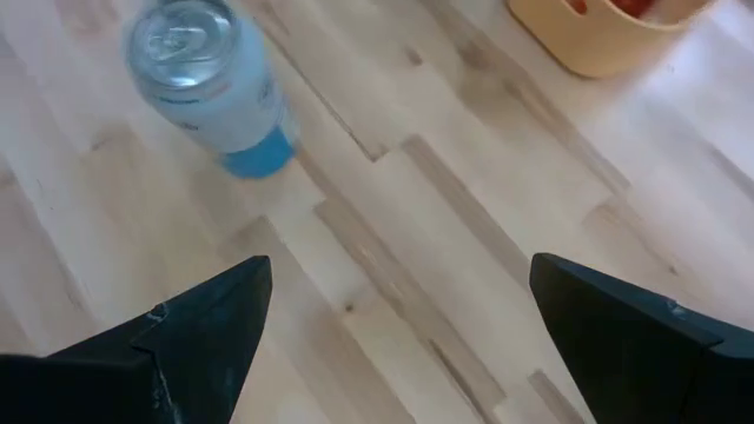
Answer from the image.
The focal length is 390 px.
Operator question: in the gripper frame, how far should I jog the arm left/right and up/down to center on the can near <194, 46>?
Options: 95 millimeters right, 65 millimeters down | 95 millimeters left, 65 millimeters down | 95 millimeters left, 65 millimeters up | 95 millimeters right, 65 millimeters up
95 millimeters left, 65 millimeters up
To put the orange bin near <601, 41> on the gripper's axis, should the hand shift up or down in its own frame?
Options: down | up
up
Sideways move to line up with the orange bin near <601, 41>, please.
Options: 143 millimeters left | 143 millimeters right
143 millimeters right
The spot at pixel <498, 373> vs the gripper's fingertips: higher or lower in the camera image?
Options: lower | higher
lower
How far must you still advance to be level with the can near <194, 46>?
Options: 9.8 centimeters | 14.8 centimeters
9.8 centimeters
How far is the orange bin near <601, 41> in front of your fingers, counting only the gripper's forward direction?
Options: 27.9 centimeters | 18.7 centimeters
18.7 centimeters
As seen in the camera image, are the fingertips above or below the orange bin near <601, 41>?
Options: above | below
below
